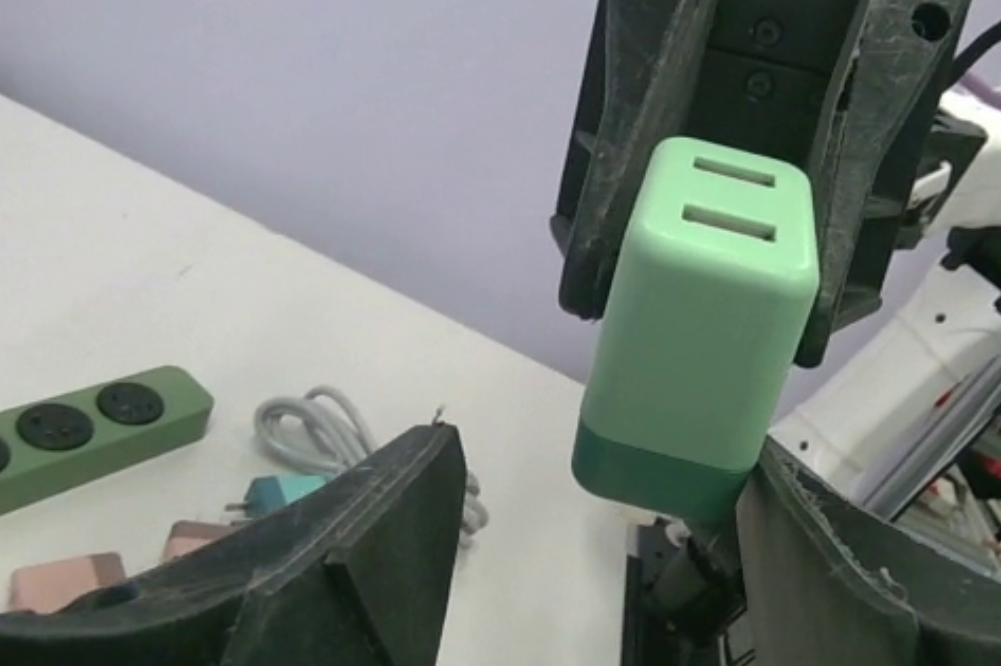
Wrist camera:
Does a 1.5cm opening suffice to grasp the green charger at (718, 267) across its width? (yes/no)

No

So how long's the green charger at (718, 267)? Give it in cm. Roughly is fine. Reply in plain English.

Approximately 6cm.

